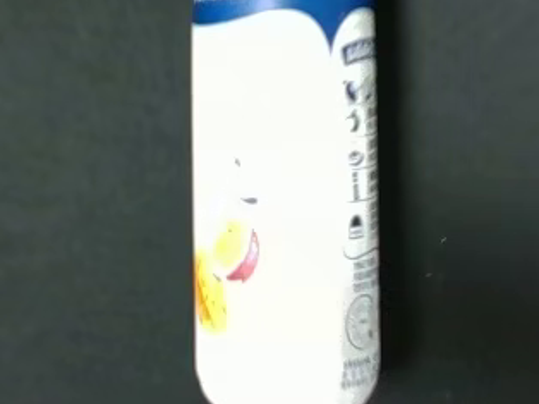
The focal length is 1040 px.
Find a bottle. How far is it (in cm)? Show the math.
Position in the image: (287, 334)
Edge pixels: (192, 79), (374, 77)
Span in pixels = √((374 - 192)² + (79 - 77)²) = 182 px
True span ≈ 4.8 cm
Depth = focal length × true span / span in pixels = 1040 × 4.8 / 182 = 27.4 cm
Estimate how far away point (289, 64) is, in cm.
26.2
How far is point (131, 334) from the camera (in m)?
0.314
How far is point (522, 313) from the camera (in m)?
0.319
